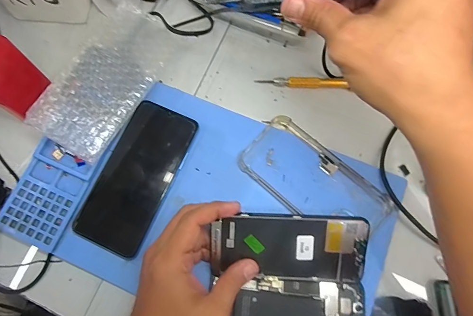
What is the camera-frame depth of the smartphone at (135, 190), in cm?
36.5
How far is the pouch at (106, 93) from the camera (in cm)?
36.4
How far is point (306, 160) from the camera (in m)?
0.355
